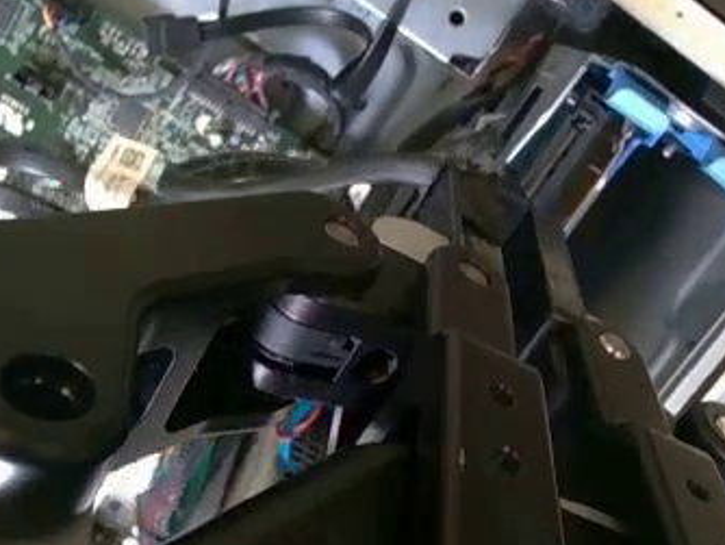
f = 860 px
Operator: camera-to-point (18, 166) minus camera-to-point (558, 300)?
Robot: 10.4 cm
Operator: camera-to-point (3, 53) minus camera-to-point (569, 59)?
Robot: 12.5 cm
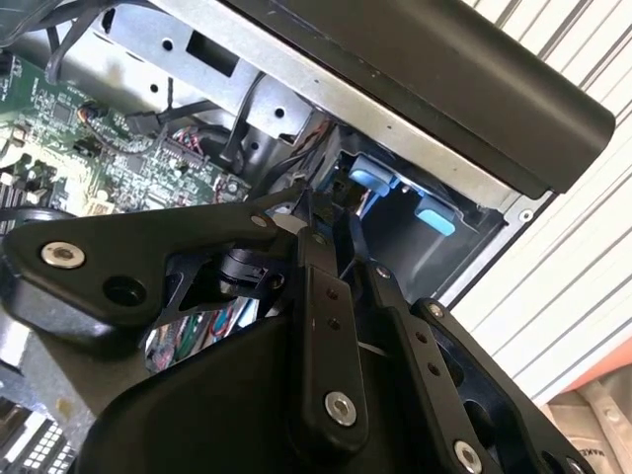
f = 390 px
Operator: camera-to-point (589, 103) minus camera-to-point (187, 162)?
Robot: -16.0 cm
